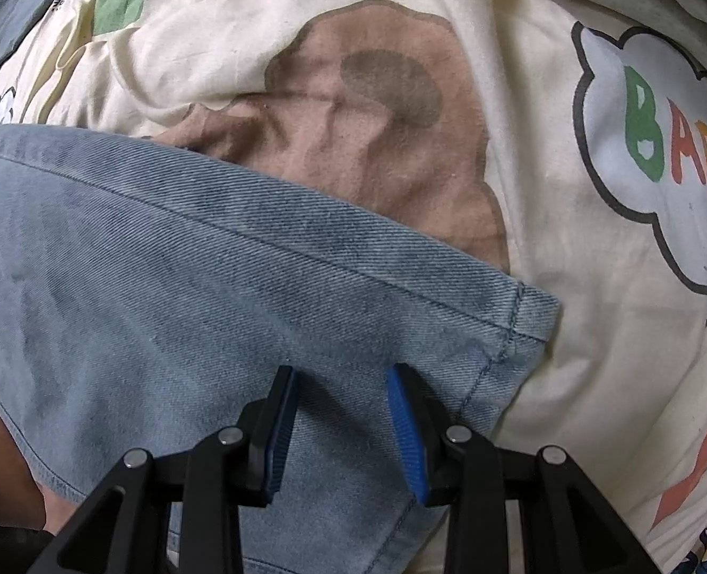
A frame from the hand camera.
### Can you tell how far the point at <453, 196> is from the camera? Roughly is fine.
0.10 meters

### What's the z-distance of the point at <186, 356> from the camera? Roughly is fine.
0.12 meters

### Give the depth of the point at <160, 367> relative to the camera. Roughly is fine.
0.12 meters

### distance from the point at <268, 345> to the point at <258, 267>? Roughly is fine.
0.03 meters

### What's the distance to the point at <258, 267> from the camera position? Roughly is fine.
0.11 meters

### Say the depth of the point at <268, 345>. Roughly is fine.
0.11 meters

